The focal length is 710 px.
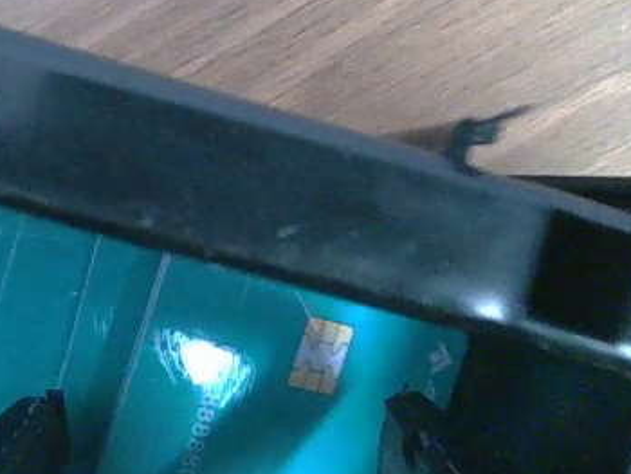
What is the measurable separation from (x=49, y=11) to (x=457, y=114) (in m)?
0.071

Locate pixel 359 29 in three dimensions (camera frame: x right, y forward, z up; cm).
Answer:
(0.7, 12.0, 3.5)

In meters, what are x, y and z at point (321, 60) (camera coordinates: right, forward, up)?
(0.001, 0.119, 0.030)

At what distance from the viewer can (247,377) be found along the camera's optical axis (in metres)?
0.109

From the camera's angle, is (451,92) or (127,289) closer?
(127,289)

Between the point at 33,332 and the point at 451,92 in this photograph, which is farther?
the point at 451,92

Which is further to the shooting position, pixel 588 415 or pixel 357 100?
pixel 357 100

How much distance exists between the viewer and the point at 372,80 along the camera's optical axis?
0.399 feet

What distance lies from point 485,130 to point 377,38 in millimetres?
24

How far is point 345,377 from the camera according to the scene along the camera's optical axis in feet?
0.370

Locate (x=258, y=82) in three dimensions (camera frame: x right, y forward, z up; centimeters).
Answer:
(-1.0, 11.7, 2.6)

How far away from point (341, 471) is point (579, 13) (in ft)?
0.288

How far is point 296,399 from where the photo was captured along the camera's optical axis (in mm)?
111

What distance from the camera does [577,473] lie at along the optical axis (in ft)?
0.311

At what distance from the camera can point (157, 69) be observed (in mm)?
114

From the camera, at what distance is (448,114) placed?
0.410 feet

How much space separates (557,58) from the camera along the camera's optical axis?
5.05 inches

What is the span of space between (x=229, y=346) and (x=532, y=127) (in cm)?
6.5

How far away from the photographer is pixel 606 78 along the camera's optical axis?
0.428 ft

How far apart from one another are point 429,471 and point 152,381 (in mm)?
45
